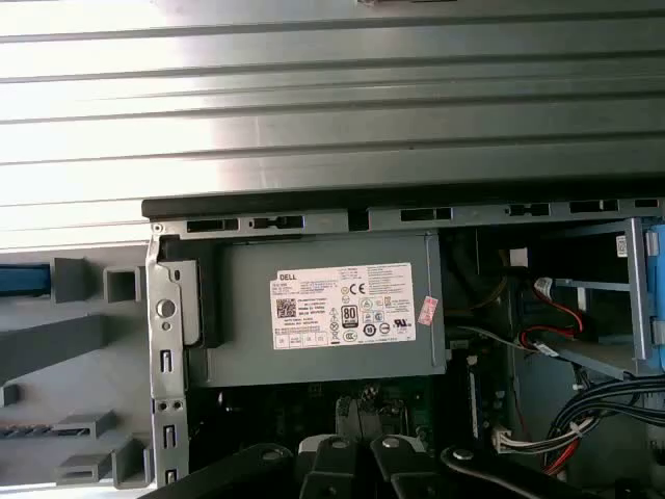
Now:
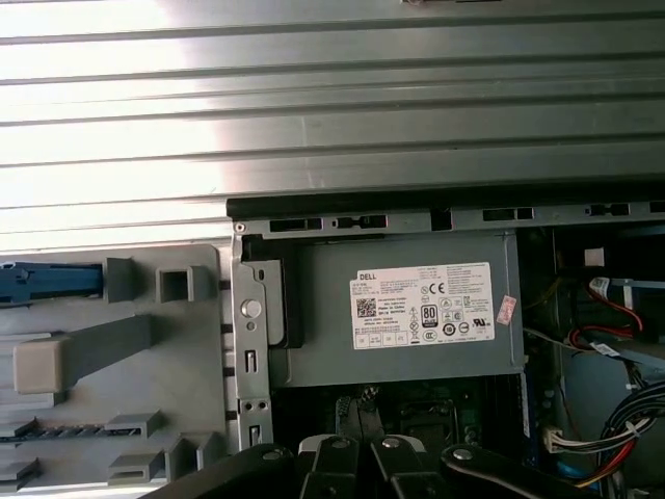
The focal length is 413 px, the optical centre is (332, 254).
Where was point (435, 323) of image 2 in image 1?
[356, 324]
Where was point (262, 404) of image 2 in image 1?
[177, 404]
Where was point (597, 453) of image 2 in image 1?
[543, 453]
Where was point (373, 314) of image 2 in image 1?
[293, 314]
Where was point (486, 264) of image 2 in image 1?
[408, 264]
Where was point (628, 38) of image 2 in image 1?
[583, 39]
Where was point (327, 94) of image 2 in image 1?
[281, 94]
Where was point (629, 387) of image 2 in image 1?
[575, 387]
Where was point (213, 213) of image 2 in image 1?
hidden
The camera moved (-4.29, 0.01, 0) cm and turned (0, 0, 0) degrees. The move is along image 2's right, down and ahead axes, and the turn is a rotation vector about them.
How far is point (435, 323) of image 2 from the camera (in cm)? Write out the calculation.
Match in image 1: (356, 324)
Lens distortion: small
Without the rotation = (356, 324) rotated by (0, 0, 0) degrees = (356, 324)
Shift in x = 356 - 435 = -79 px
Pixels from centre = 356 - 332 = 24 px
Depth = (focal length × move right - pixels from centre × move ahead) / shift = (413 × (-4.29) - 24 × 0) / (-79) = (-1771.77 - 0) / (-79) = -1771.77 / (-79) = 22.4 cm
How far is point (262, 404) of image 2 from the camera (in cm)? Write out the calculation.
Match in image 1: (177, 404)
Lens distortion: small
Without the rotation = (177, 404) rotated by (0, 0, 0) degrees = (177, 404)
Shift in x = 177 - 262 = -85 px
Pixels from centre = 177 - 332 = -155 px
Depth = (focal length × move right - pixels from centre × move ahead) / shift = (413 × (-4.29) - (-155) × 0) / (-85) = (-1771.77 - 0) / (-85) = -1771.77 / (-85) = 20.8 cm
